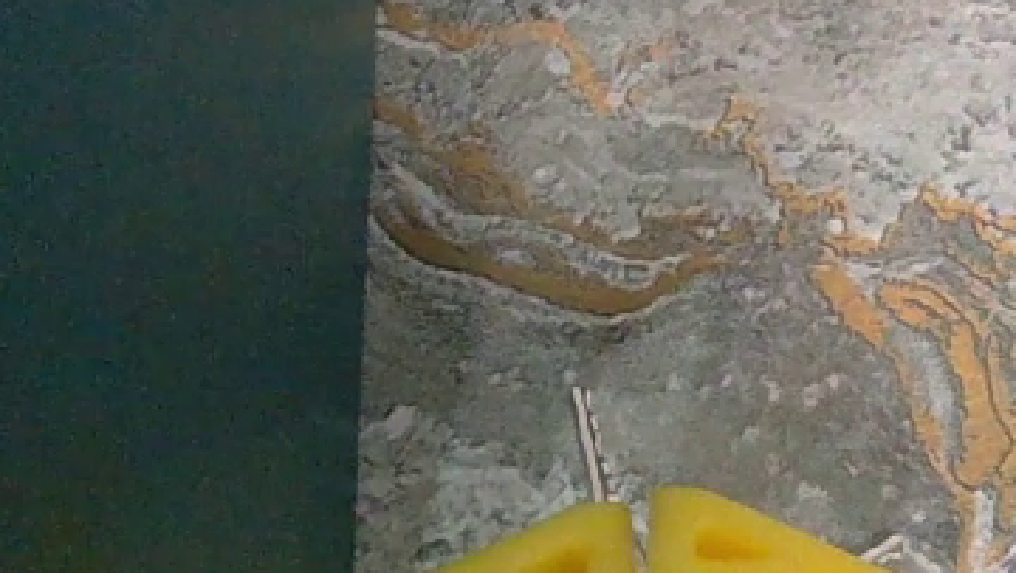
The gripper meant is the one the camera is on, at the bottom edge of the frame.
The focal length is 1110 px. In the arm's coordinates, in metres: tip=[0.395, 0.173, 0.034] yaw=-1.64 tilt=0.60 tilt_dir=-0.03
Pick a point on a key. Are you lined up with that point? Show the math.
Key: at (594, 444)
Where the gripper would land if it went straight down: (642, 518)
Offset right in the image ≈ -0.006 m
Offset up in the image ≈ 0.008 m
Image right, in the arm's axes = (cos(yaw), sin(yaw)) = (cos(-1.64), sin(-1.64)) = (-0.069, -0.998)
Image up, in the arm's axes = (-sin(yaw), cos(yaw)) = (0.998, -0.069)
Move = offset right × image right + offset up × image up = -0.006 × (-0.069, -0.998) + 0.008 × (0.998, -0.069) = (0.008, 0.005) m
Goal = tip + move = (0.395, 0.173) + (0.008, 0.005) = (0.403, 0.178) m
Distance to move = √(0.008² + 0.005²) = 0.009 m
Lined up (within 0.02 m)? 0.009 < 0.02, so yes
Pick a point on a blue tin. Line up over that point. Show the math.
Blue tin: at (111, 167)
Where the gripper would land if it went straight down: (642, 518)
Offset right in the image ≈ -0.027 m
Offset up in the image ≈ 0.029 m
Image right, in the arm's axes = (cos(yaw), sin(yaw)) = (cos(-1.64), sin(-1.64)) = (-0.069, -0.998)
Image up, in the arm's axes = (-sin(yaw), cos(yaw)) = (0.998, -0.069)
Move = offset right × image right + offset up × image up = -0.027 × (-0.069, -0.998) + 0.029 × (0.998, -0.069) = (0.031, 0.025) m
Goal = tip + move = (0.395, 0.173) + (0.031, 0.025) = (0.426, 0.198) m
Distance to move = √(0.031² + 0.025²) = 0.040 m
Lined up before the move (within 0.02 m)? 0.040 ≥ 0.02, so no
